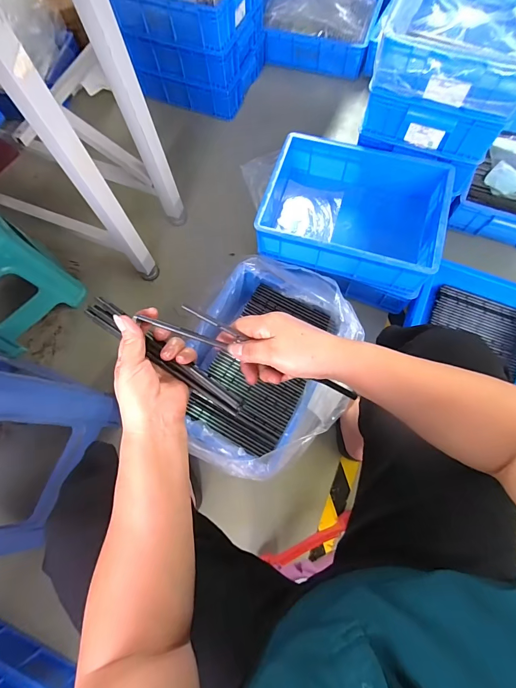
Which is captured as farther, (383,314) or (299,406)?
(383,314)

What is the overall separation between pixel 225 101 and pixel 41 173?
646 millimetres

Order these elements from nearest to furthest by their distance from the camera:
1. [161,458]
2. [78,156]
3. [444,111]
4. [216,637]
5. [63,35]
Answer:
[161,458], [216,637], [78,156], [444,111], [63,35]

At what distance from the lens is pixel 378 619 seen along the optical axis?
0.774 ft

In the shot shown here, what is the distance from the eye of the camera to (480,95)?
0.722 meters

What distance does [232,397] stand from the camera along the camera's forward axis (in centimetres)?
77.9

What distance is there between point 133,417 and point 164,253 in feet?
2.637

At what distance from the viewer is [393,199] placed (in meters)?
0.913

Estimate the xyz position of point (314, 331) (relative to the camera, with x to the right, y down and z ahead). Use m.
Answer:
(0.056, -0.012, 0.343)

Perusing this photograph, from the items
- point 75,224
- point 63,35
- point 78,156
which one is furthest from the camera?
point 63,35

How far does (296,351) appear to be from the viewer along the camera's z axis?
0.333m

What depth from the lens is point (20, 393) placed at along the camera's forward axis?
1.882 feet

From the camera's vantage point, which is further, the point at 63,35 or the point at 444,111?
the point at 63,35

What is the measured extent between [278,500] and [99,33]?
959mm

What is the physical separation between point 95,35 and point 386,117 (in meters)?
0.635

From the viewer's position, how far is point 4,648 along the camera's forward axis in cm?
67.5

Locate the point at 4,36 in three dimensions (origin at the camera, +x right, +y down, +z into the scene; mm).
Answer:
(-323, -392, 437)

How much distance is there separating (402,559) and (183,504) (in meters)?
0.277

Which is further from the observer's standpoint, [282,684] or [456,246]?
[456,246]

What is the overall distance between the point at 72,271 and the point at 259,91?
0.910m

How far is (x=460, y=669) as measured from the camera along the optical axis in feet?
0.610

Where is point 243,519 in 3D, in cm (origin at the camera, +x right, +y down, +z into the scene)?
(-3.3, 39.8, 77.6)

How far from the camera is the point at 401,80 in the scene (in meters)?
0.736
